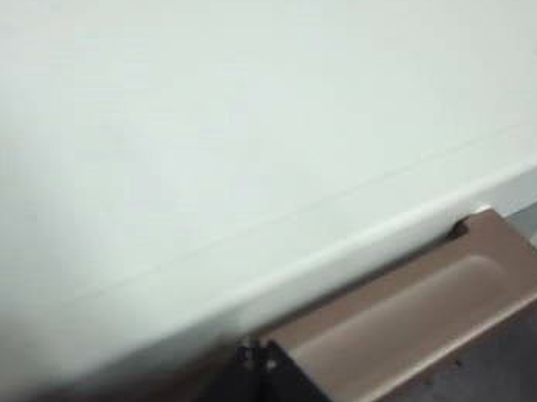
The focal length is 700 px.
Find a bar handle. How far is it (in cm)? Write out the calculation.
Pixel: (418, 311)
Endpoints: (395, 270), (446, 357)
Size in the image = sqrt((446 - 395)**2 + (357 - 270)**2) = 101 px
Physical size ~ 2.3 cm
Depth = focal length * physical size / size in the image = 700 * 2.3 / 101 = 15.9 cm
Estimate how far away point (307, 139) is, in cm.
17.1
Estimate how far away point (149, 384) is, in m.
0.146
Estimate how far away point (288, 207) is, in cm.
15.7
